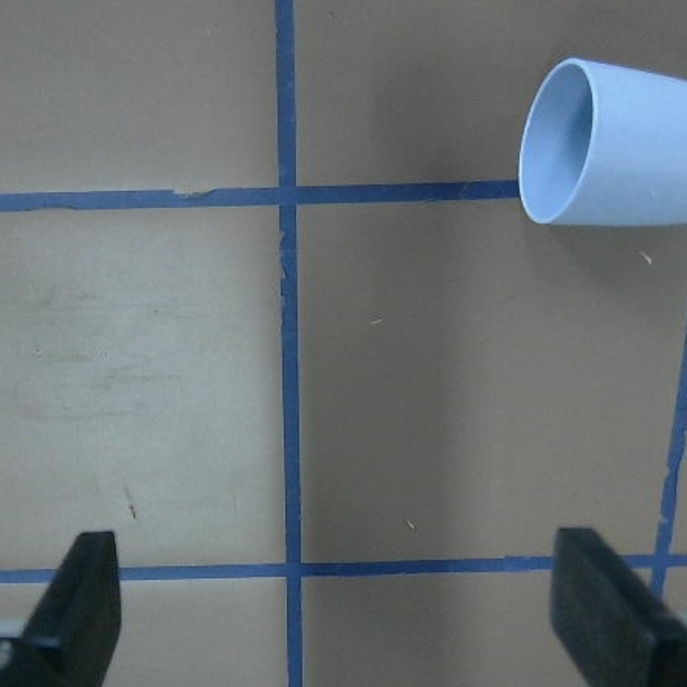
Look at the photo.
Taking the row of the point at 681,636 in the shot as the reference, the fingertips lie above it.
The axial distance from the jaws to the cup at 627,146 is 20 centimetres.
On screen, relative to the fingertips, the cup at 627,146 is higher.
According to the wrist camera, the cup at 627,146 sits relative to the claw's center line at 10 centimetres up.
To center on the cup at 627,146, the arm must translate right.
